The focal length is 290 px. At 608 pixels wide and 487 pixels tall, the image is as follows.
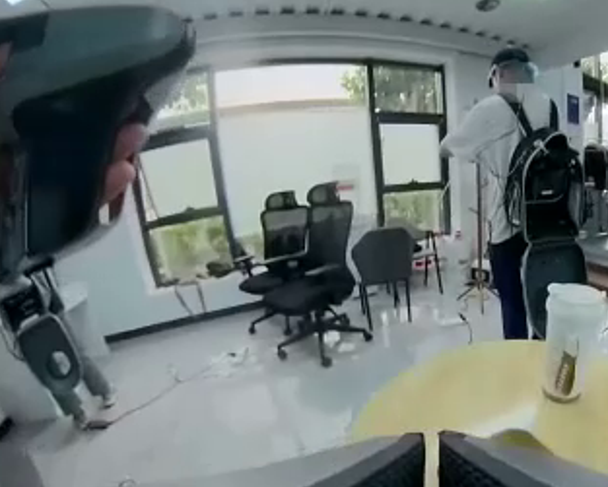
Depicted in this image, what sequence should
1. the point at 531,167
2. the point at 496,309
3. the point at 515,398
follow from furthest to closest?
the point at 496,309 > the point at 531,167 > the point at 515,398

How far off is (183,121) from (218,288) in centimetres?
178.2

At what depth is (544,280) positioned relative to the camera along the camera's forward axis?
888 mm

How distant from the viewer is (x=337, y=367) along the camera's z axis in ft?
6.040

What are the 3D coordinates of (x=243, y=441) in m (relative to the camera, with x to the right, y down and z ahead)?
(-0.378, 0.981, 1.388)

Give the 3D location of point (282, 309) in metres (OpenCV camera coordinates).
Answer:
(-0.150, 0.425, 1.972)

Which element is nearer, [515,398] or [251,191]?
[515,398]

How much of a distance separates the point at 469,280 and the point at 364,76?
2604mm

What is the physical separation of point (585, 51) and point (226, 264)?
476.5cm

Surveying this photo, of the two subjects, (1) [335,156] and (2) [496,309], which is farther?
(1) [335,156]

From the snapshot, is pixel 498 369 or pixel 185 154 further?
pixel 185 154

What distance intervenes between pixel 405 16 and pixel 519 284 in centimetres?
303.6

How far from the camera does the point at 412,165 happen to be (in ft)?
11.248

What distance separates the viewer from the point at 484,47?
9.106ft

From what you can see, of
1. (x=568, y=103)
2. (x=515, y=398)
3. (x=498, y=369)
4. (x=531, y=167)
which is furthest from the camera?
(x=568, y=103)

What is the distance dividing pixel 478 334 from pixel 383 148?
7.983ft

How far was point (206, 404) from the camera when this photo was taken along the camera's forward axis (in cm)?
178.9

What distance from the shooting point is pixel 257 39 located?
114.60 inches

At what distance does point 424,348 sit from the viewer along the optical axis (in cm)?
179.1

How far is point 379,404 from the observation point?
459 millimetres

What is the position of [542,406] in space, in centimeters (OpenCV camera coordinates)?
(36.0, 26.2, 31.1)

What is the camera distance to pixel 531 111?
0.884 metres

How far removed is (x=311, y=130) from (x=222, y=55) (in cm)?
121.3
